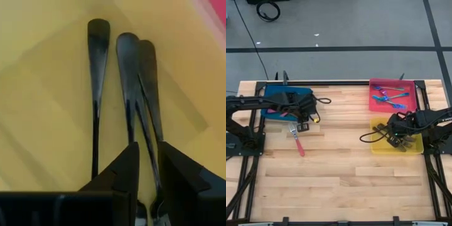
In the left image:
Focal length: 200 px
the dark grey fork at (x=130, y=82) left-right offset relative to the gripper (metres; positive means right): -0.011
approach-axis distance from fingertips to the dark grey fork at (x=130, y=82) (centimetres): 7.7
